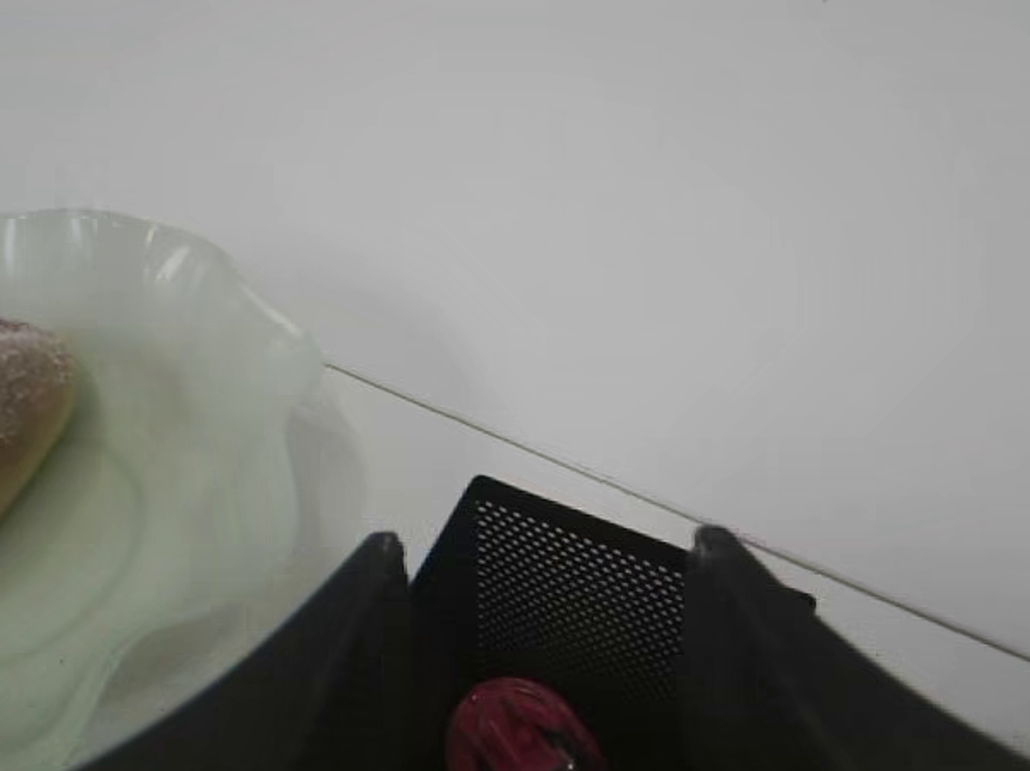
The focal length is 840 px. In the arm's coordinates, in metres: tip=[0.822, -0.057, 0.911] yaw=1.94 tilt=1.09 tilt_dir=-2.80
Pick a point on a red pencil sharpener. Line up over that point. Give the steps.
Red pencil sharpener: pixel (522, 749)
Going straight down, the gripper lands at: (514, 762)
Offset right in the picture ~ 0.002 m
Offset up in the picture ~ 0.002 m
Picture right, in the arm's axes = (cos(yaw), sin(yaw)) = (cos(1.94), sin(1.94)) = (-0.361, 0.933)
Picture up, in the arm's axes = (-sin(yaw), cos(yaw)) = (-0.933, -0.361)
Move = offset right * picture right + offset up * picture up = 0.002 * (-0.361, 0.933) + 0.002 * (-0.933, -0.361) = (-0.003, 0.001) m
Goal = tip + move = (0.822, -0.057) + (-0.003, 0.001) = (0.819, -0.056) m
Length of the move = sqrt((-0.003)**2 + 0.001**2) = 0.003 m
Already lined up (within 0.02 m)? 0.003 < 0.02, so yes
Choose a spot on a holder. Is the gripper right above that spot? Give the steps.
Holder: pixel (582, 583)
Going straight down, the gripper lands at: (514, 762)
Offset right in the picture ~ 0.012 m
Offset up in the picture ~ 0.021 m
Picture right, in the arm's axes = (cos(yaw), sin(yaw)) = (cos(1.94), sin(1.94)) = (-0.361, 0.933)
Picture up, in the arm's axes = (-sin(yaw), cos(yaw)) = (-0.933, -0.361)
Move = offset right * picture right + offset up * picture up = 0.012 * (-0.361, 0.933) + 0.021 * (-0.933, -0.361) = (-0.024, 0.004) m
Goal = tip + move = (0.822, -0.057) + (-0.024, 0.004) = (0.798, -0.053) m
Length of the move = sqrt((-0.024)**2 + 0.004**2) = 0.024 m
Lined up (within 0.02 m)? 0.024 >= 0.02, so no
